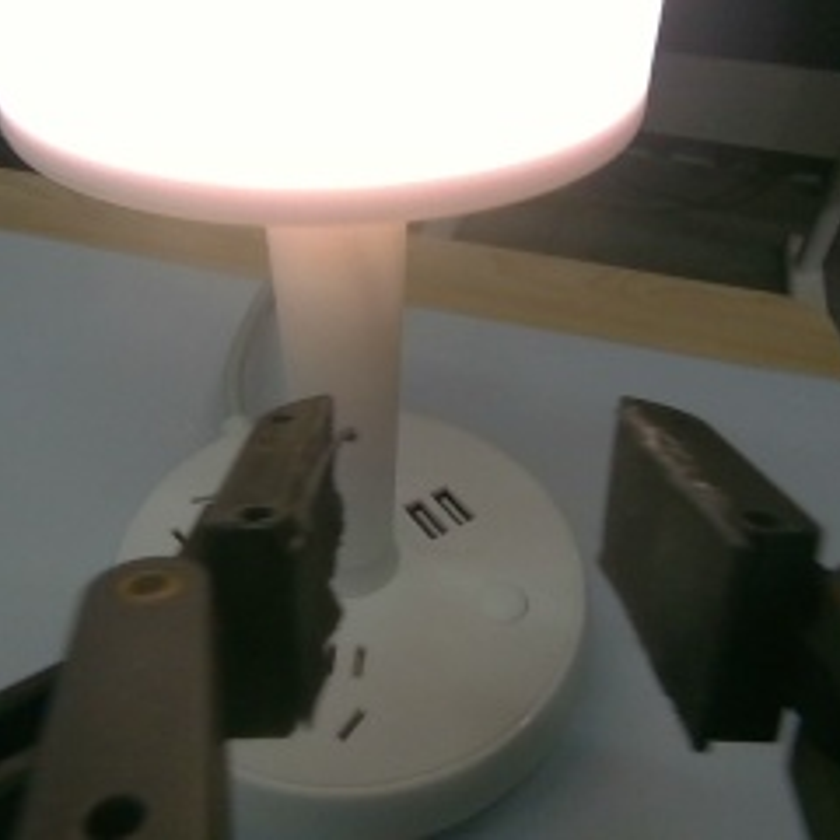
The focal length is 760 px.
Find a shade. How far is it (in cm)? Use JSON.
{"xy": [281, 113], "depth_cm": 8.3}
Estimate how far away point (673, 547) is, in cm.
8.2
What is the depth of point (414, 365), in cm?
29.5
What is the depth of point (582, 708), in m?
0.19
